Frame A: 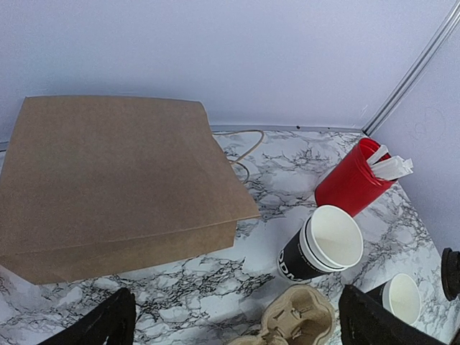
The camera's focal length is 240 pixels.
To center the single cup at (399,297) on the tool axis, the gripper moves 26.4 cm to the right and 21.3 cm down.
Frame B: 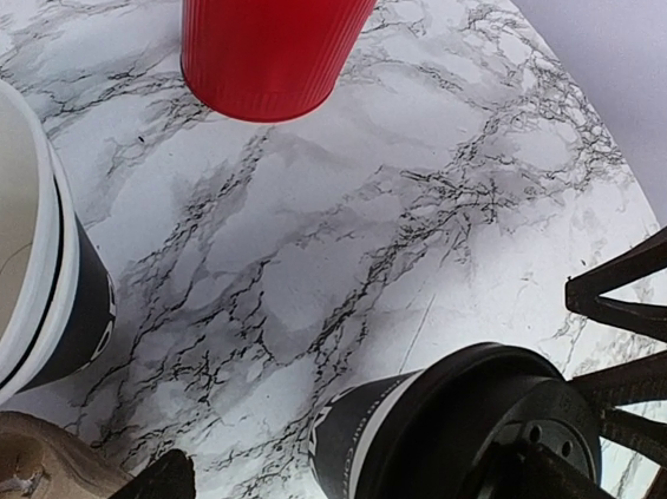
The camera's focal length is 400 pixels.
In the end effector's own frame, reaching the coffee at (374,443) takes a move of 0.5 cm to the right, 0.8 cm up and 0.5 cm forward.
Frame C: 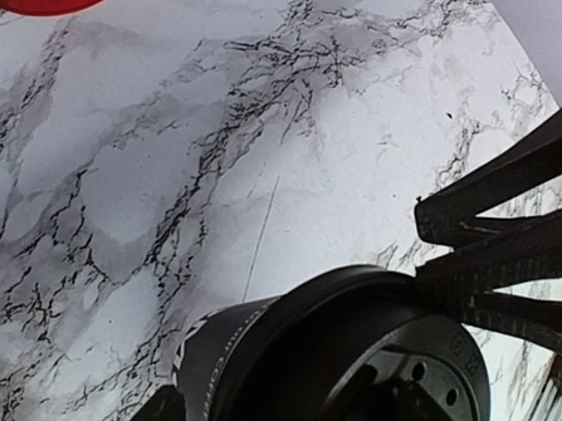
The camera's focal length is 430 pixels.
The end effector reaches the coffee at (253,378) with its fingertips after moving 0.8 cm to the left, 1.4 cm up and 0.3 cm back.
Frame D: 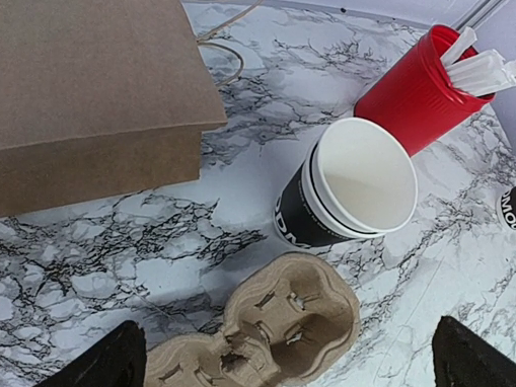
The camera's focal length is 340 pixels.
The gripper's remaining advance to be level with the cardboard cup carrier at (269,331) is 13.1 cm.
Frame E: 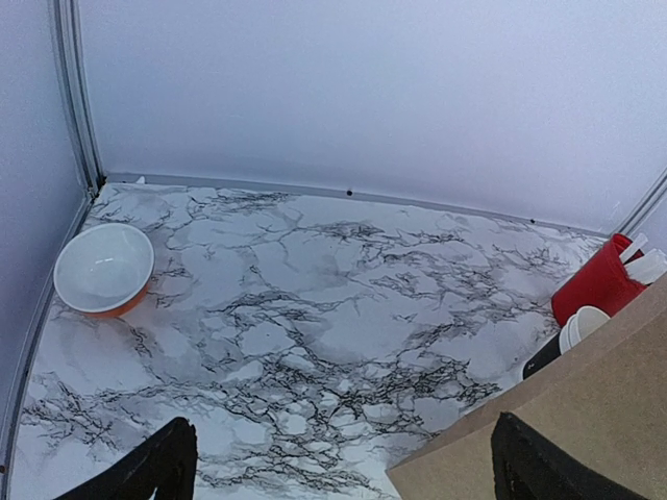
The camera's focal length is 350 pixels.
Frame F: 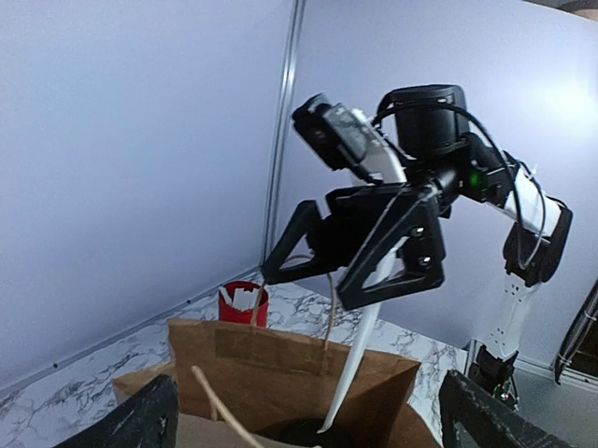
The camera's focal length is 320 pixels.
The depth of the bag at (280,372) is 31.3 cm.
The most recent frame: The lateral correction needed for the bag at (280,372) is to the left.
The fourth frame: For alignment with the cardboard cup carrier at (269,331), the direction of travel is left.
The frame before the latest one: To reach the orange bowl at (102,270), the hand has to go left.
